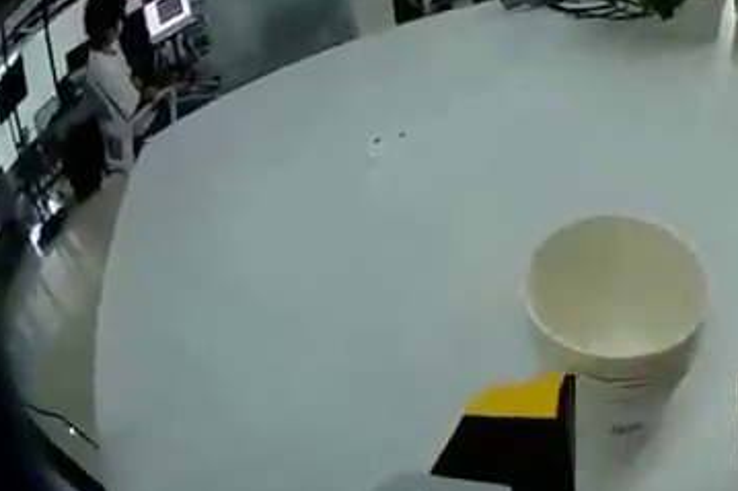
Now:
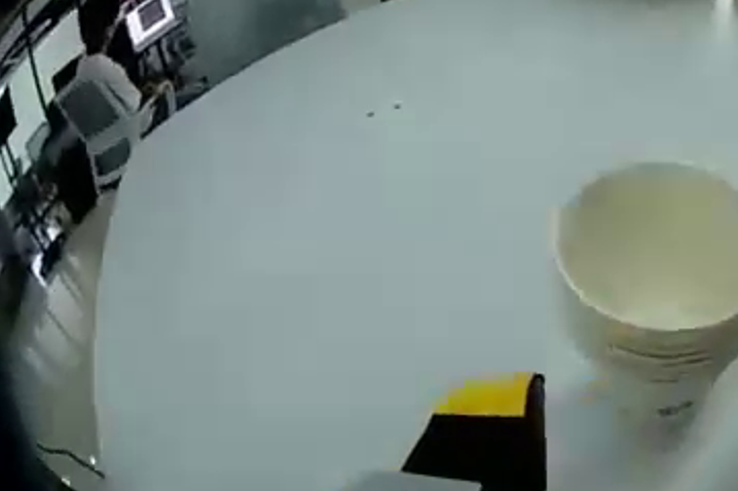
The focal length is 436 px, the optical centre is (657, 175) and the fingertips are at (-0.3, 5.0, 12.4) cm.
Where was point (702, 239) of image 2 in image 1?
[652, 281]
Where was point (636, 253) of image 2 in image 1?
[593, 291]
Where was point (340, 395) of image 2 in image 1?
[336, 406]
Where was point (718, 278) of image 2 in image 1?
[658, 315]
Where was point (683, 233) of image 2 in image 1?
[637, 276]
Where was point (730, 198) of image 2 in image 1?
[674, 248]
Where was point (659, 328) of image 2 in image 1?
[607, 356]
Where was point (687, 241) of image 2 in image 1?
[640, 283]
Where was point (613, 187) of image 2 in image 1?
[576, 237]
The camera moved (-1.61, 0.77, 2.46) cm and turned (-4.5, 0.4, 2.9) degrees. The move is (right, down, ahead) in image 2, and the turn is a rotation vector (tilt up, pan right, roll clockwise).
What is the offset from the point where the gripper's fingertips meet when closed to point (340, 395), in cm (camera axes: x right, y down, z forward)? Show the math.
Match in image 1: (336, 406)
Lens distortion: too large to triangulate
Depth ≈ 18.0 cm
Right of the camera ≈ -18.7 cm
Down from the camera ≈ 13.0 cm
Offset = (right, down, depth) - fingertips = (-18.7, 13.0, 18.0) - (-0.3, 5.0, 12.4) = (-18.4, 8.0, 5.6) cm
Would the fingertips close on that exact spot? no
